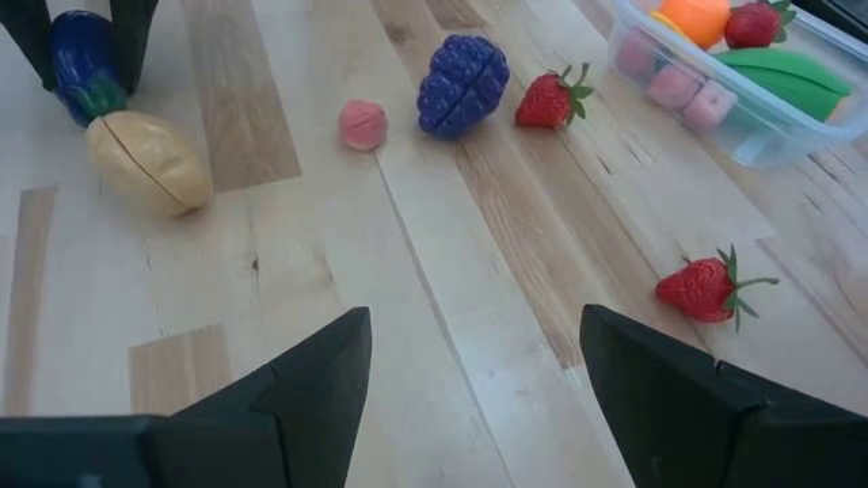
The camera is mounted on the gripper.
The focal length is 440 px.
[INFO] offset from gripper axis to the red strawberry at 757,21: right by 20.7 cm / up by 9.5 cm
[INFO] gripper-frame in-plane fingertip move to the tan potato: left by 13.9 cm / up by 2.3 cm
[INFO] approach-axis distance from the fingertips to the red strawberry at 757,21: 23.4 cm
